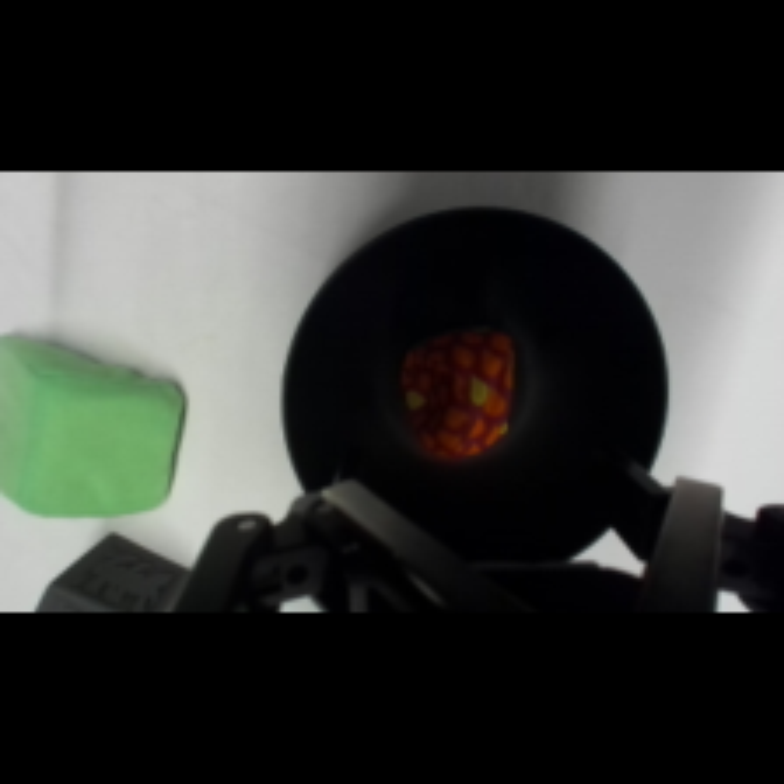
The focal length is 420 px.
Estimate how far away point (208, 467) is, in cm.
25.5
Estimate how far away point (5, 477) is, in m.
0.211
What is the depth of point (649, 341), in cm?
19.4
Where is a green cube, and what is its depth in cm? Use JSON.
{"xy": [78, 435], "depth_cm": 20.9}
